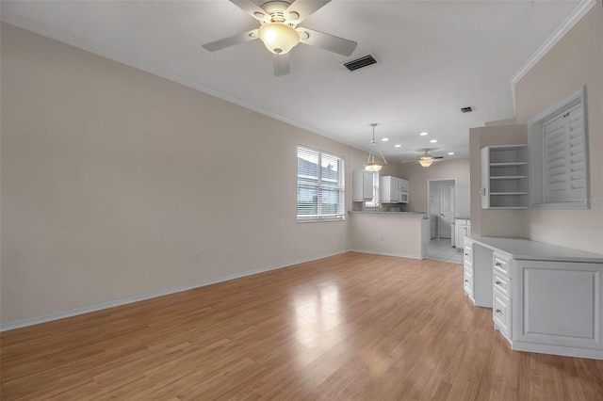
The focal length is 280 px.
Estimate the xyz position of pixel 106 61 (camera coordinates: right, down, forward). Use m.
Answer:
(-2.30, -1.64, 3.29)

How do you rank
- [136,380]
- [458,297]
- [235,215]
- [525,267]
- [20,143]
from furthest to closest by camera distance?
[235,215] > [458,297] > [20,143] > [525,267] > [136,380]

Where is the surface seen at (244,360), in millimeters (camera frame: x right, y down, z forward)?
(-448, 1256, 2189)

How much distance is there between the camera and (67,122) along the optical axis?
9.87ft

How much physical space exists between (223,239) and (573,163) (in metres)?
4.37

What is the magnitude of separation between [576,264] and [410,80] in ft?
9.24

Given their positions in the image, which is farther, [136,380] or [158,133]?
[158,133]

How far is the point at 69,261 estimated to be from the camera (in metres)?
3.00

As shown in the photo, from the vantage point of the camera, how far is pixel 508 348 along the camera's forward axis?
2.38 m

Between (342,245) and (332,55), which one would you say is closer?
(332,55)

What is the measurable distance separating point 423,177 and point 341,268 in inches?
262

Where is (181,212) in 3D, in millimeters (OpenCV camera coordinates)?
(-1708, 167, 3957)

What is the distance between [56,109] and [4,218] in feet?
3.93

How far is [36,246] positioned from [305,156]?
4.67 meters

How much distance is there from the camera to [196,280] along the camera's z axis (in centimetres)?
413

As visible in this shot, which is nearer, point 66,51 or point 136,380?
point 136,380

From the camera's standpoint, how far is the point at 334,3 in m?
2.43

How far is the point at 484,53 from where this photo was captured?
3.15 m

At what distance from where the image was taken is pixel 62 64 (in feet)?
9.80

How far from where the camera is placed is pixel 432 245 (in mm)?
8914

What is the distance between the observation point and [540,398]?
5.73 ft

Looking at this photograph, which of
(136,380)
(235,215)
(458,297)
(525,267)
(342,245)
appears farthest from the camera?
(342,245)

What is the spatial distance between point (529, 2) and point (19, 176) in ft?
16.2
